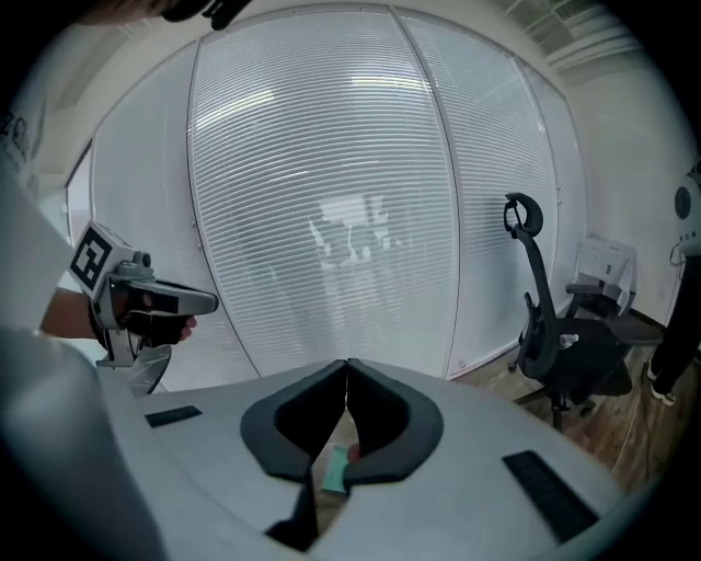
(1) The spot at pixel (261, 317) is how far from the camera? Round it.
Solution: About 67 centimetres.
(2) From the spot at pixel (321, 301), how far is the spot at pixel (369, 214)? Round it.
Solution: About 40 centimetres.
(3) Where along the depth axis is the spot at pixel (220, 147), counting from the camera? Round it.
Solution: About 44 centimetres.
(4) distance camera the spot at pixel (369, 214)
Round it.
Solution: About 60 centimetres.
